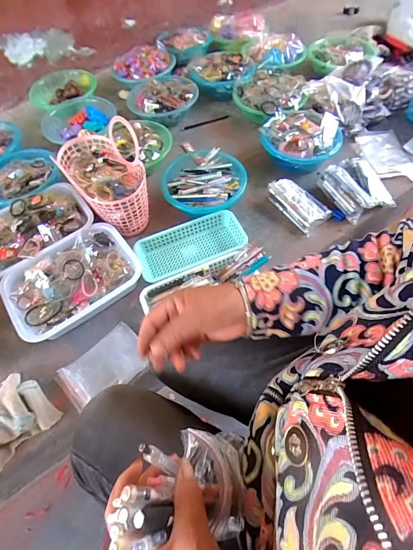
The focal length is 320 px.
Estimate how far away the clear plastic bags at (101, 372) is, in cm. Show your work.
Opposite edges: (64, 393), (137, 338)
Physical span: about 19.4 cm
Span in pixels = sqrt((137 - 64)^2 + (393 - 338)^2) = 91 px
Distance = focal length * physical span / span in pixels = 320 * 19.4 / 91 = 68.2 cm
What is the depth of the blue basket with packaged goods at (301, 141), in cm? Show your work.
Opposite edges: (260, 141), (343, 141)
Physical span: about 24.7 cm
Span in pixels = 343 - 260 = 83 px
Distance = focal length * physical span / span in pixels = 320 * 24.7 / 83 = 95.2 cm
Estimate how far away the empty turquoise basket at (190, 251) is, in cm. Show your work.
Opposite edges: (140, 264), (241, 226)
Physical span: about 27.5 cm
Span in pixels = sqrt((241 - 140)^2 + (264 - 226)^2) = 108 px
Distance = focal length * physical span / span in pixels = 320 * 27.5 / 108 = 81.5 cm
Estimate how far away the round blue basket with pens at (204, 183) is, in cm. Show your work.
Opposite edges: (161, 182), (247, 182)
Physical span: about 24.3 cm
Span in pixels = 247 - 161 = 86 px
Distance = focal length * physical span / span in pixels = 320 * 24.3 / 86 = 90.4 cm
